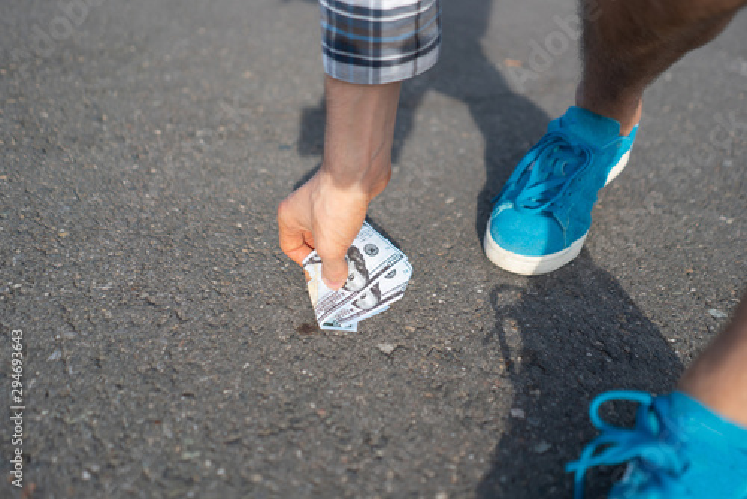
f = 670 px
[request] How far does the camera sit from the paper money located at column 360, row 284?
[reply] 69.5 cm
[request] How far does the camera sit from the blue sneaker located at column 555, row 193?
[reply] 73.3 cm
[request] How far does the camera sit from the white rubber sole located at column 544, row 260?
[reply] 71.6 cm
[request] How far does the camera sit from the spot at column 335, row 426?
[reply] 58.5 cm
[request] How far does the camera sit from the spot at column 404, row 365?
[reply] 63.6 cm
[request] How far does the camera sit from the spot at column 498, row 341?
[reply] 66.2 cm
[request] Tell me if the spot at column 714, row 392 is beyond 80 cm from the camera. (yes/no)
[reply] no
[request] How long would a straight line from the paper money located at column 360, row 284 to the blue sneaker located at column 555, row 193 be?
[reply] 23.6 cm
